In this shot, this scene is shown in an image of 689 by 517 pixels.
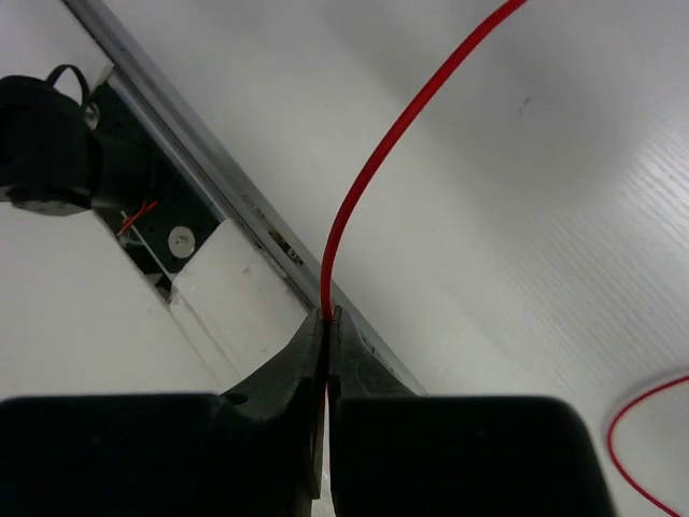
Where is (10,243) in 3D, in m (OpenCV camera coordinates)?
(-0.400, -0.021, 0.499)

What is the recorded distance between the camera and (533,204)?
29.2 centimetres

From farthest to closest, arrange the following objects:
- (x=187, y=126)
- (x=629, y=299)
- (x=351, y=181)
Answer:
(x=187, y=126), (x=351, y=181), (x=629, y=299)

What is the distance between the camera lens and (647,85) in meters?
0.26

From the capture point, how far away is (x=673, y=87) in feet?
0.85

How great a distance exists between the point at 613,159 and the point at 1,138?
15.46 inches

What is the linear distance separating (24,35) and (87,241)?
0.783 ft

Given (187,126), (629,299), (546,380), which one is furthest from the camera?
(187,126)

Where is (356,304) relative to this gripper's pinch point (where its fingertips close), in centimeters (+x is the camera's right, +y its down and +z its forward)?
(1.3, 1.5, 19.4)

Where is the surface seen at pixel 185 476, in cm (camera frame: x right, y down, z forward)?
(-1.1, 1.5, 3.0)

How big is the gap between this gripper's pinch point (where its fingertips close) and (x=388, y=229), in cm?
19.1

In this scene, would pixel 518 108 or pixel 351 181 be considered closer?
pixel 518 108

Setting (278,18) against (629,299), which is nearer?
(629,299)

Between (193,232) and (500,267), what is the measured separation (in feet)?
0.88

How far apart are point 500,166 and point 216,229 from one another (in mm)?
243

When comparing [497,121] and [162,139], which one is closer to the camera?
[497,121]

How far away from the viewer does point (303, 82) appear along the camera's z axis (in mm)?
351

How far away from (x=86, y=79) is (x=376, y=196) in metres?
0.33

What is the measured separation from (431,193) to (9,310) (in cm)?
51.7

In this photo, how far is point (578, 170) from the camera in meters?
0.28

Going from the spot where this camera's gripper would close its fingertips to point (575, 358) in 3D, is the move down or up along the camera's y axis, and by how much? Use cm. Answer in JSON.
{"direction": "down", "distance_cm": 4.6}

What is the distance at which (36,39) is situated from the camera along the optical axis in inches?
17.89

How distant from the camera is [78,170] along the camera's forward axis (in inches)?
11.86

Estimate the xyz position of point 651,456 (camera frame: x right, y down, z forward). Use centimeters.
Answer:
(19.8, 12.6, 27.2)

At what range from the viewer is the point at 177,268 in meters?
0.40

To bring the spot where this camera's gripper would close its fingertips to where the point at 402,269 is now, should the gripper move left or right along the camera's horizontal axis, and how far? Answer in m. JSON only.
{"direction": "right", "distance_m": 0.048}

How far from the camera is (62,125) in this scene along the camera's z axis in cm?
29.4
